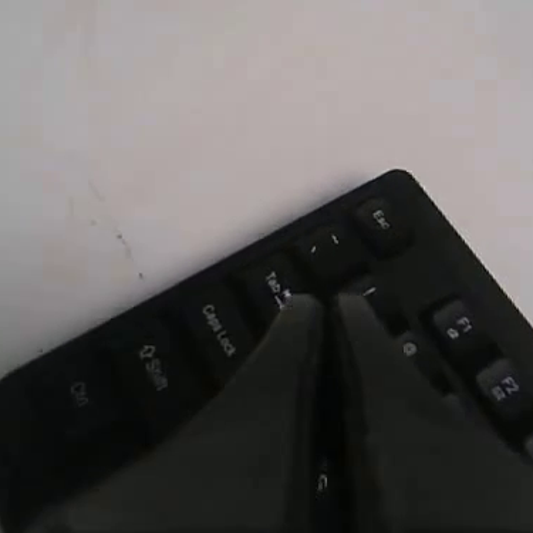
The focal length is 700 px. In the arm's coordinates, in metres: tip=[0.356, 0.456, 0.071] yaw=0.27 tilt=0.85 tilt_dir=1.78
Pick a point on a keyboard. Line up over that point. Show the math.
Keyboard: at (147, 373)
Where the gripper would land: (291, 453)
Offset right in the image ≈ -0.039 m
Offset up in the image ≈ 0.016 m
Image right, in the arm's axes = (cos(yaw), sin(yaw)) = (cos(0.27), sin(0.27)) = (0.964, 0.267)
Image up, in the arm's axes = (-sin(yaw), cos(yaw)) = (-0.267, 0.964)
Move = offset right × image right + offset up × image up = -0.039 × (0.964, 0.267) + 0.016 × (-0.267, 0.964) = (-0.042, 0.005) m
Goal = tip + move = (0.356, 0.456) + (-0.042, 0.005) = (0.314, 0.461) m
Distance to move = √((-0.042)² + 0.005²) = 0.042 m
Lined up before the move (within 0.02 m)? 0.042 ≥ 0.02, so no
